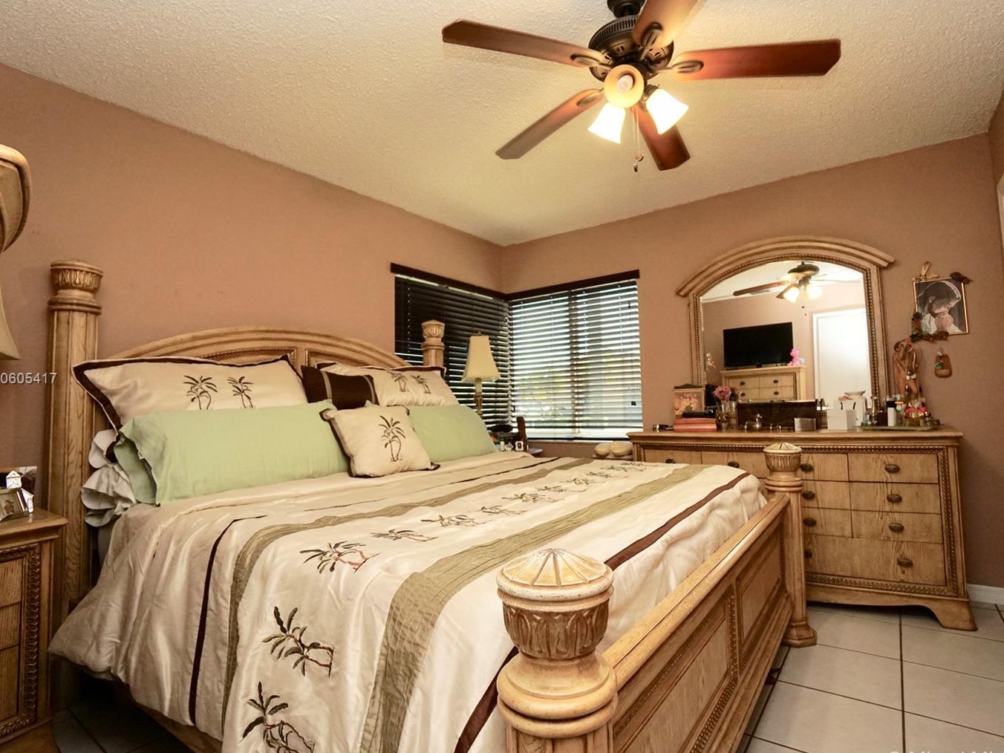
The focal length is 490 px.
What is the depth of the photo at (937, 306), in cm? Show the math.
Opposite edges: (949, 276), (949, 335)
Physical size ≈ 32.0 cm
Size in pixels = 335 - 276 = 59 px
Depth = focal length × physical size / size in pixels = 490 × 32.0 / 59 = 265.8 cm
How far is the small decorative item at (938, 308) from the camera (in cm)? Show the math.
Opposite edges: (948, 276), (948, 335)
Physical size ≈ 32.4 cm
Size in pixels = 335 - 276 = 59 px
Depth = focal length × physical size / size in pixels = 490 × 32.4 / 59 = 269.1 cm
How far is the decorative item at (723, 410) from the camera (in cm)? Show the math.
Opposite edges: (723, 385), (729, 429)
Physical size ≈ 28.4 cm
Size in pixels = √((729 - 723)² + (429 - 385)²) = 44 px
Depth = focal length × physical size / size in pixels = 490 × 28.4 / 44 = 316.3 cm
